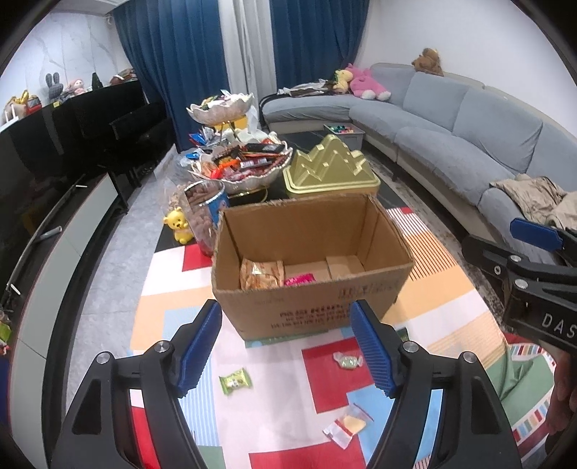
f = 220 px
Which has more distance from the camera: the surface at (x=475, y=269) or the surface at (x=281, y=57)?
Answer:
The surface at (x=281, y=57).
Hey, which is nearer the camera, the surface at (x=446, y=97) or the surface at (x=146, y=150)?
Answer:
The surface at (x=446, y=97).
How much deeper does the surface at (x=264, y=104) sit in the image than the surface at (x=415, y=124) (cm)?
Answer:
About 68.0 centimetres.
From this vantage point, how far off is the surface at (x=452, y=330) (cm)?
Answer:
About 29.1 centimetres.
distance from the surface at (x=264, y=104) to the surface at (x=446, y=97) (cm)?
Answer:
About 166.6 centimetres.
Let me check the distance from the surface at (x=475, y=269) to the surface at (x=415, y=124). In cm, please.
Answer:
About 101.6 centimetres.
